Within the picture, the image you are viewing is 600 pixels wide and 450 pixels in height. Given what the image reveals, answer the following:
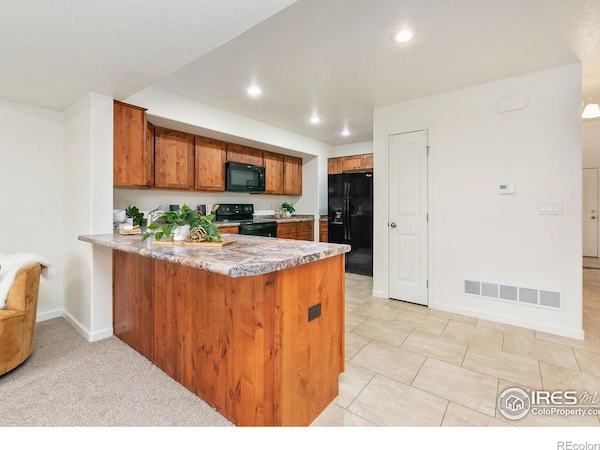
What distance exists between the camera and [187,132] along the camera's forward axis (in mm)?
3813

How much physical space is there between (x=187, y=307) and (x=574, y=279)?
326cm

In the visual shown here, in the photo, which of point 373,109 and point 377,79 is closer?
point 377,79

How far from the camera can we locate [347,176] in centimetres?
495

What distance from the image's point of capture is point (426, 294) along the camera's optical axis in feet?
11.2

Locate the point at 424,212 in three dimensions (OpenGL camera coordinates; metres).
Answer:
(1.46, 0.15, -3.40)

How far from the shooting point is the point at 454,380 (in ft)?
6.36

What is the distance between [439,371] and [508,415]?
1.55 feet

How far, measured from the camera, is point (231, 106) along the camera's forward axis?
366 cm

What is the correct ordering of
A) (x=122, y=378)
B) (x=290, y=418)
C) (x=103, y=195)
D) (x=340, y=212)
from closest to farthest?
(x=290, y=418)
(x=122, y=378)
(x=103, y=195)
(x=340, y=212)

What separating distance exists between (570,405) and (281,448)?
70.9 inches

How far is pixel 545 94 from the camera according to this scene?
8.79 feet

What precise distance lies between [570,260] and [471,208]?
922 mm

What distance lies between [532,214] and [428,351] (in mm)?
1693

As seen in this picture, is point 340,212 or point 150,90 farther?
point 340,212

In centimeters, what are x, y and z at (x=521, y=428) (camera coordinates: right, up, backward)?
(114, -105, -150)

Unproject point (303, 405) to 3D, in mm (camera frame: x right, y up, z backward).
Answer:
(19, -941, -1517)

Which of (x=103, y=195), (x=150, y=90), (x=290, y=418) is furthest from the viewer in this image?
(x=150, y=90)

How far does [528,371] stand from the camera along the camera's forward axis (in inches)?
80.7

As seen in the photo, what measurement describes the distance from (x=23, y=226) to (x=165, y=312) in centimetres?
204

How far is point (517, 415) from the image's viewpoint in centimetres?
162

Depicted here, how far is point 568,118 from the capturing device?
258cm

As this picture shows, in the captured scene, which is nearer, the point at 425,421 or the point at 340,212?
the point at 425,421
